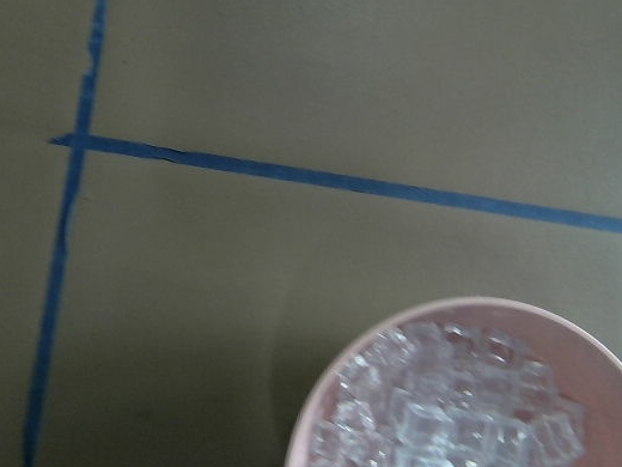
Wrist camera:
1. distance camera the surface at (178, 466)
14.2 inches.
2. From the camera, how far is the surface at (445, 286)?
15.0 inches.
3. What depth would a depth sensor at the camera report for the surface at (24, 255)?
14.3 inches.
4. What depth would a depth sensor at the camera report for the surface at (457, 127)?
15.3 inches.
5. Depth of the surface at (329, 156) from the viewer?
15.0 inches.
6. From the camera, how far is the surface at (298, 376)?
14.5 inches.
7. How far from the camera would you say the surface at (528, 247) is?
15.2 inches.
